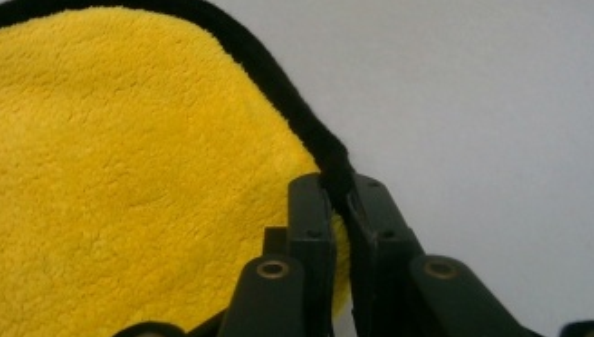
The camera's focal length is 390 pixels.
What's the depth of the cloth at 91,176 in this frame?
I'd say 101 millimeters.
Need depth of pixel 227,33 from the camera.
That's 139 millimeters.
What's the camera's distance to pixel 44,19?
Close to 126 millimeters.
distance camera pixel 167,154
It's roughly 107 millimeters from the lens.
